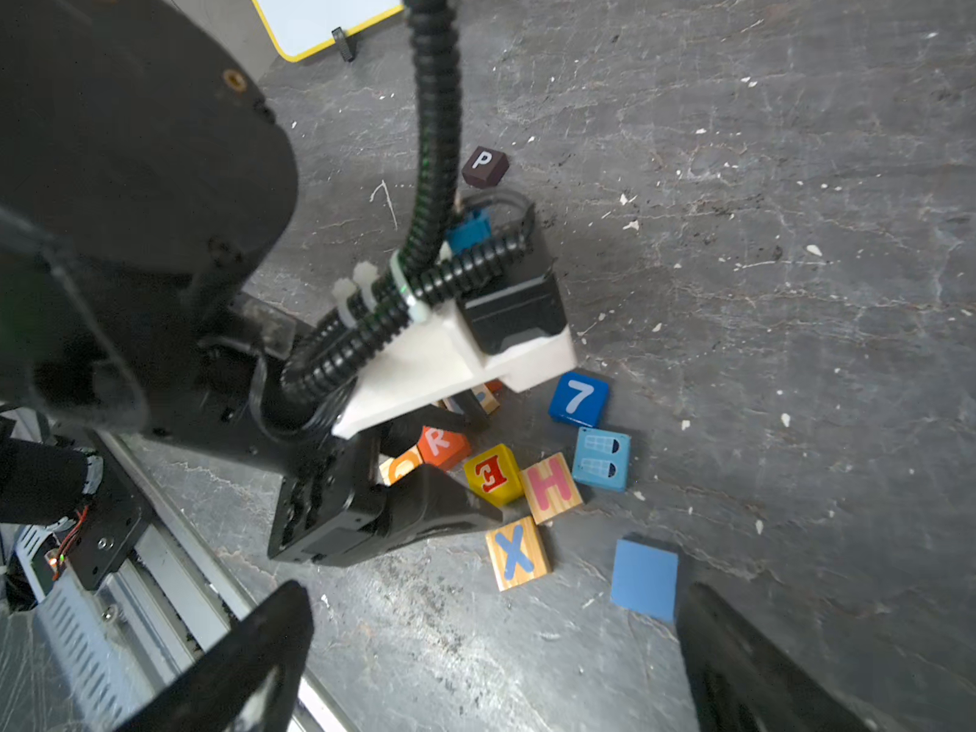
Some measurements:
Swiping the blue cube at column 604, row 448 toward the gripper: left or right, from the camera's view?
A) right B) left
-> B)
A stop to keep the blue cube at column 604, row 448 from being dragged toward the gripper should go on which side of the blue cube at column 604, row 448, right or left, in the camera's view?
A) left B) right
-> A)
